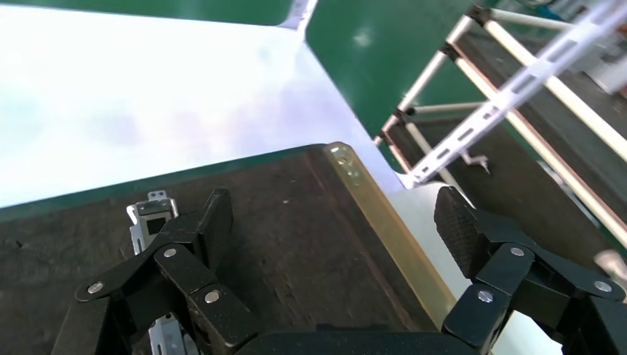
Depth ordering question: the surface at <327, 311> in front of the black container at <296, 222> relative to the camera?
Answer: yes
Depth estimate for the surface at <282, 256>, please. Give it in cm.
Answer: 33.0 cm
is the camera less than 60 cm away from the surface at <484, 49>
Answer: no
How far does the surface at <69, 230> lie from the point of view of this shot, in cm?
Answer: 27.8 cm
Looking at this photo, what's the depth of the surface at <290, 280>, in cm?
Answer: 31.8 cm
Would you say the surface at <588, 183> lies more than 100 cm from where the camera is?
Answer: no
